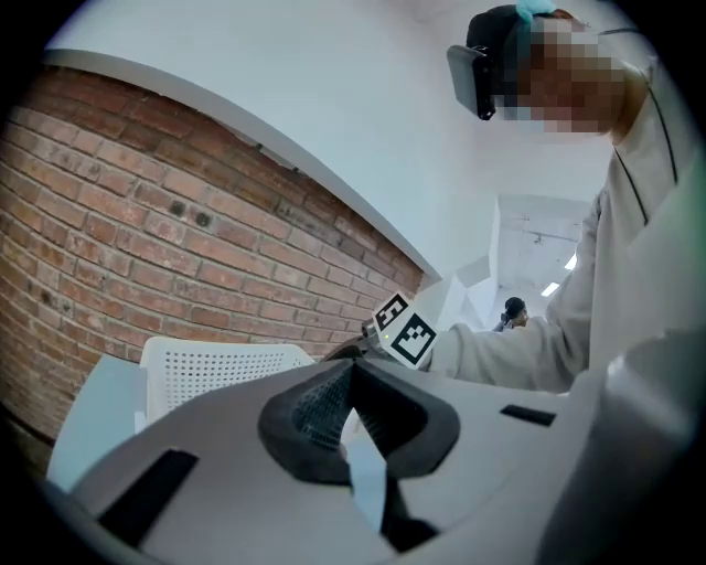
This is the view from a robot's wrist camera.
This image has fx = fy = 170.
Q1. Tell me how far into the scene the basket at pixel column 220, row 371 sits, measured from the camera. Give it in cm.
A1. 28.3 centimetres

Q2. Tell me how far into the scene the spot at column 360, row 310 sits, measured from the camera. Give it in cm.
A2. 72.5 centimetres

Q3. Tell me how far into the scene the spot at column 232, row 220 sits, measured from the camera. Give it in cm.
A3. 35.6 centimetres

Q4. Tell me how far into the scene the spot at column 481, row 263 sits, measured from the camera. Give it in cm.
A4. 83.2 centimetres

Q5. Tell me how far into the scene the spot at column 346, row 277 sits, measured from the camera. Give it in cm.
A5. 63.6 centimetres

